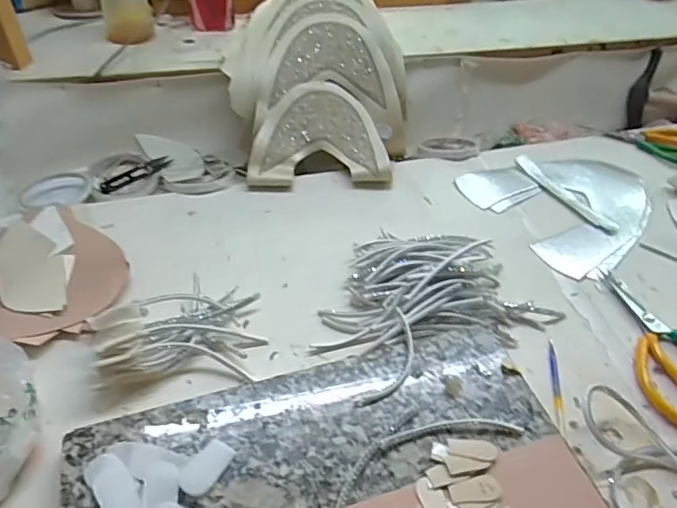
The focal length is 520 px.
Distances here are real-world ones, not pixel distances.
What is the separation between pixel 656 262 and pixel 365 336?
36.9cm

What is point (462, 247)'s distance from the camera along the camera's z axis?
0.56m

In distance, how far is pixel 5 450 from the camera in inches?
15.33

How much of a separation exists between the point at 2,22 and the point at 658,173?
882 millimetres

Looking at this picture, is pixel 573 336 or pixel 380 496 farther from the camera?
pixel 573 336

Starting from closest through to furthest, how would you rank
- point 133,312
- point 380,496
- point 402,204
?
point 380,496 → point 133,312 → point 402,204

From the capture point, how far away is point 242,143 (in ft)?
2.29

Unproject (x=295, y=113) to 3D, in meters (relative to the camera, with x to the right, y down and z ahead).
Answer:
(-0.057, -0.185, 0.690)

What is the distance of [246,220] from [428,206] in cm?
23.0

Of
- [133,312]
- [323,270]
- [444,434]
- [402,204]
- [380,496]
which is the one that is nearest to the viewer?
[380,496]

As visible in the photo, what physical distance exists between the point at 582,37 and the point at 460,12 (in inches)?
7.81

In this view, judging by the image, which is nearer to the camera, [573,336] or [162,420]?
[162,420]

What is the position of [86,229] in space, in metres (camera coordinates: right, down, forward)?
(-0.282, -0.027, 0.584)

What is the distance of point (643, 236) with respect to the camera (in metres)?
0.65

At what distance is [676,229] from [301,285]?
47.3cm

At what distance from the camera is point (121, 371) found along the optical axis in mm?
455

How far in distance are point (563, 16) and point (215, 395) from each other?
0.80m

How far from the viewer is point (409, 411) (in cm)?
43.4

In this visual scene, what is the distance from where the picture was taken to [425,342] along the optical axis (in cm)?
48.7

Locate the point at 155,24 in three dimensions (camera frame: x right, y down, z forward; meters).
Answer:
(-0.280, -0.352, 0.800)

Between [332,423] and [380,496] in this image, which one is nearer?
[380,496]

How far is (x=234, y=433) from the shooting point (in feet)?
1.36

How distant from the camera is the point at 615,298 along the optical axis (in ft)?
1.85
